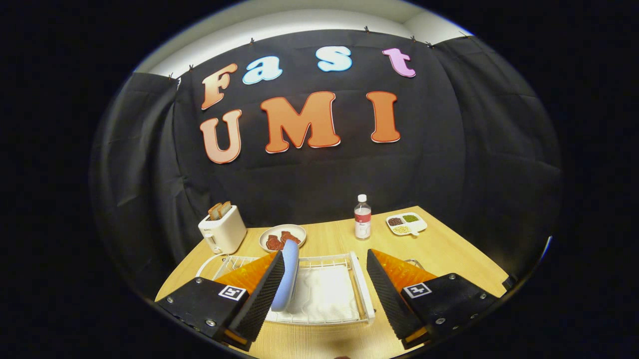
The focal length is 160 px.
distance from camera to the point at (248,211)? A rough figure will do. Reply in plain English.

The camera is 32 inches from the point at (248,211).

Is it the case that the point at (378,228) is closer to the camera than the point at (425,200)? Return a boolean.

True

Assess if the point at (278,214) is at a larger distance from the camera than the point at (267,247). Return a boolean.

True

